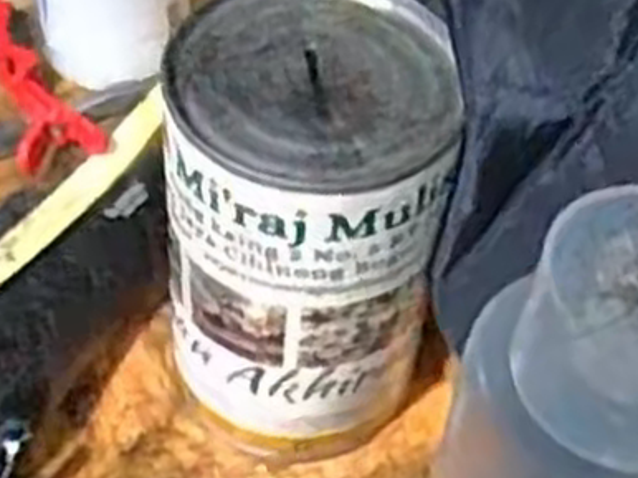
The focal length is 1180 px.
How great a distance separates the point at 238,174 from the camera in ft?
1.009

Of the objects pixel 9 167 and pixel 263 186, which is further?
pixel 9 167

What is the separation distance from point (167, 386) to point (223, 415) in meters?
0.034

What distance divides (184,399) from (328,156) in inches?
5.52

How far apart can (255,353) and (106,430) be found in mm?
80

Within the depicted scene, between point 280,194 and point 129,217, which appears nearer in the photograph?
point 280,194

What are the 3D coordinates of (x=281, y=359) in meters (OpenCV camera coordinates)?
(-0.011, 0.036, 0.363)

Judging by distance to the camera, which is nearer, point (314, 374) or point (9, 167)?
point (314, 374)

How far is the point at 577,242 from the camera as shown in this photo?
0.225m

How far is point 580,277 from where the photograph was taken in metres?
0.222

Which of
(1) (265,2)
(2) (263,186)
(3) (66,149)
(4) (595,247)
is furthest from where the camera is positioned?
(3) (66,149)

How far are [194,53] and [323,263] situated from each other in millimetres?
70

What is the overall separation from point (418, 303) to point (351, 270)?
0.042 m

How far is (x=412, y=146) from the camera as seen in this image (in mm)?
315

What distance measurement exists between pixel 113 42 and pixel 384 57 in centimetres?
19.4

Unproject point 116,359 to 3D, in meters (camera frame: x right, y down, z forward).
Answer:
(-0.072, 0.042, 0.429)

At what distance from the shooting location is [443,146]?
0.314 m

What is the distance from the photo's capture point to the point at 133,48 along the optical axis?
498 millimetres

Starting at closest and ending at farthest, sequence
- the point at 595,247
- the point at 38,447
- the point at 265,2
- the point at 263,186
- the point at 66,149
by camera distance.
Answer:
the point at 595,247
the point at 263,186
the point at 265,2
the point at 38,447
the point at 66,149

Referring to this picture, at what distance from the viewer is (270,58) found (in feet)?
1.093

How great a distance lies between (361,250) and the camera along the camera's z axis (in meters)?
0.325

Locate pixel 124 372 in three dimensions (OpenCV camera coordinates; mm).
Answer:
(-69, 47, 428)

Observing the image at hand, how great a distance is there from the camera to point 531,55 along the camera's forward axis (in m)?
0.306
